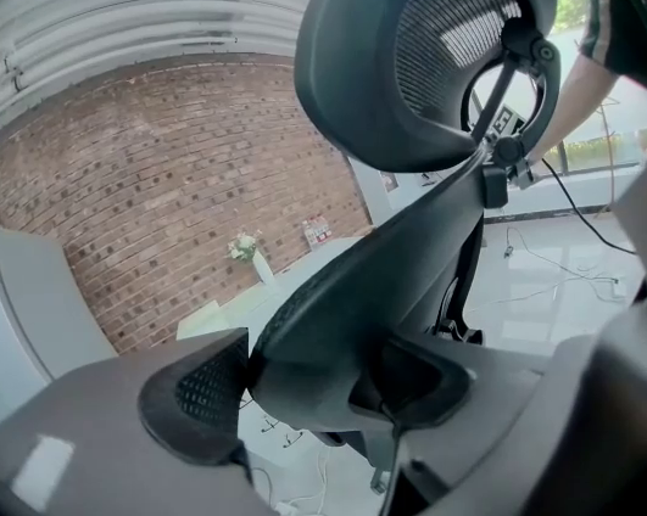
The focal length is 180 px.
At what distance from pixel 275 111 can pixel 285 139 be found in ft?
0.864

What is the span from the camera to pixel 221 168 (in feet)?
3.165

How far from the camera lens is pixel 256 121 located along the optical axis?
1076 millimetres

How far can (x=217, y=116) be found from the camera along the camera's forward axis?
0.903 m

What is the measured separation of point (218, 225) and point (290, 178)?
2.061 ft

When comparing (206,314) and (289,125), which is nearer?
(206,314)

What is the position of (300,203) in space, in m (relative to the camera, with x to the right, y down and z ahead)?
(-0.173, -0.407, 1.331)

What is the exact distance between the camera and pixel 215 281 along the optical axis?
98.0 cm

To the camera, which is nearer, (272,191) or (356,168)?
(272,191)

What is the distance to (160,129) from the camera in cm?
69.9

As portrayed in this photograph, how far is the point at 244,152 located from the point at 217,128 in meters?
0.249

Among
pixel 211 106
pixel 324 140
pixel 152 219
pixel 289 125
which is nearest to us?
pixel 152 219

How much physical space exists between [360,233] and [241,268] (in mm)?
1114

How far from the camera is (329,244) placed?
1373mm

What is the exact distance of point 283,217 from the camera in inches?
49.11

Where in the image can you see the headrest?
(414, 44)

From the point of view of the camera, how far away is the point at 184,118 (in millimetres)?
777

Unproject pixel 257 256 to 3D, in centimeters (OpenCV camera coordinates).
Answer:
(-38.5, -0.7, 103.8)
